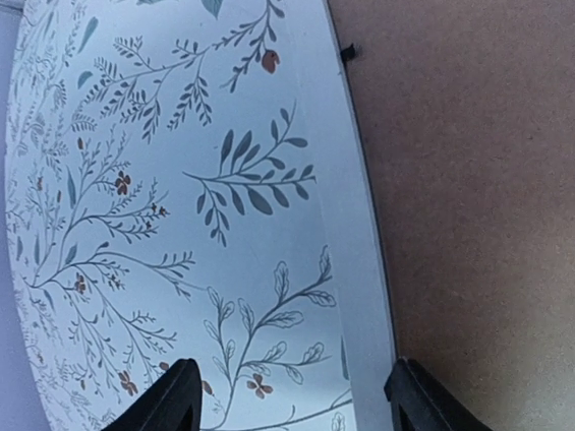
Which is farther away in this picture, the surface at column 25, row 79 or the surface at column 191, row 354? Probably the surface at column 25, row 79.
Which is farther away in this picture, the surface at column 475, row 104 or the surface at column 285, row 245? Probably the surface at column 285, row 245.
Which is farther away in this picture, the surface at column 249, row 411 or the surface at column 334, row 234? Probably the surface at column 249, row 411.
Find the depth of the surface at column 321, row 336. 12.3 cm, roughly.
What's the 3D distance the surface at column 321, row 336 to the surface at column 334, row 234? That's roughly 4.1 cm.
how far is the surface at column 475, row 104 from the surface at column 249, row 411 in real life Estimated: 15.1 cm.
